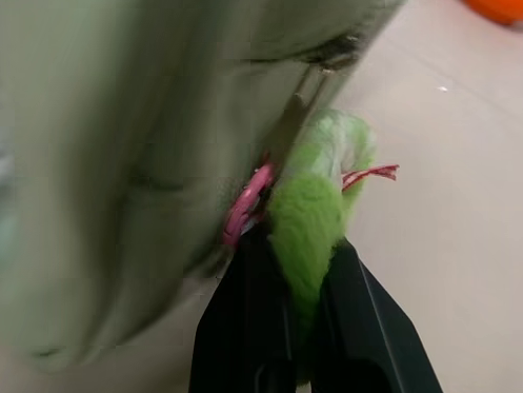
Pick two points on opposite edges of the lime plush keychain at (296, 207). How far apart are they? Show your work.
Physical size ~ 1.5 cm
Edges: (270, 193), (344, 234)
Apparent size = sqrt((344 - 270)**2 + (234 - 193)**2) = 85 px
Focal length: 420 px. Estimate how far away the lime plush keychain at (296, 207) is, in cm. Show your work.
Distance = focal length * physical size / apparent size = 420 * 1.5 / 85 = 7.4 cm
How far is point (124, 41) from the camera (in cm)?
6.6
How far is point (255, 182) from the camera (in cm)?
8.1
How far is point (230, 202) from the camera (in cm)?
8.2
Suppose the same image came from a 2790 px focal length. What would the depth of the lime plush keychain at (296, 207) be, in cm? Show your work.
Distance = focal length * physical size / apparent size = 2790 * 1.5 / 85 = 49.2 cm
